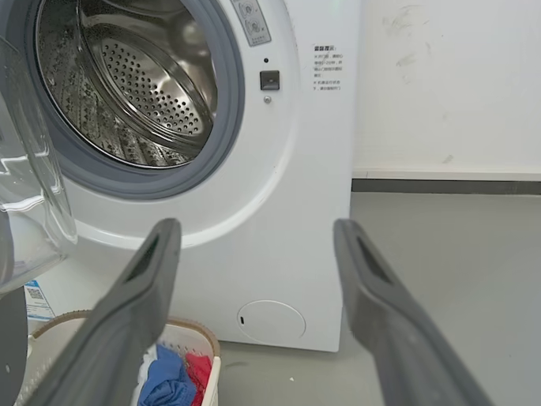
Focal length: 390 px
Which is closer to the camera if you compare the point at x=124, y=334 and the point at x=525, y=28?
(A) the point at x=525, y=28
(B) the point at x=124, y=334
(B) the point at x=124, y=334
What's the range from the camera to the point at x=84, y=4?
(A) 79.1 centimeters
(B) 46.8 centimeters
(A) 79.1 centimeters
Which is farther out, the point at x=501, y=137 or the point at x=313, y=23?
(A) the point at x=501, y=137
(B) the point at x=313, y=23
(A) the point at x=501, y=137
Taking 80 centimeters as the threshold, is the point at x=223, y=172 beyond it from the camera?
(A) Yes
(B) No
(B) No
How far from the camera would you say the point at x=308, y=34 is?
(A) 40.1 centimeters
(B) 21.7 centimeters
(A) 40.1 centimeters
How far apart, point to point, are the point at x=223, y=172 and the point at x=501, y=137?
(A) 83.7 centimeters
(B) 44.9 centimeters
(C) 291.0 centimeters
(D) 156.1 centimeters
(A) 83.7 centimeters
